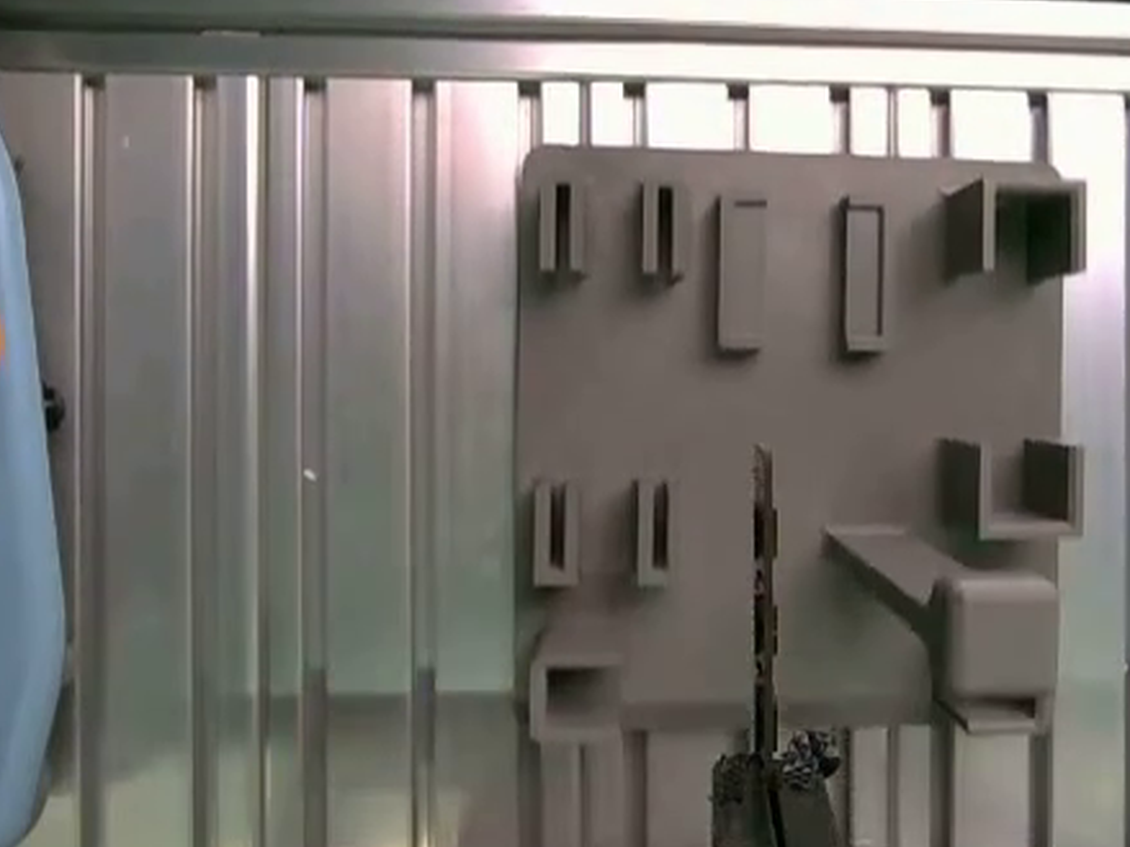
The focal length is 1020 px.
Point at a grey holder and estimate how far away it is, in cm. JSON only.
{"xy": [850, 315], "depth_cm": 37.6}
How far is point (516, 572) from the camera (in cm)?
38.0
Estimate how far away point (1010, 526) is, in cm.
35.3
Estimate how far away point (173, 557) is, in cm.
37.3
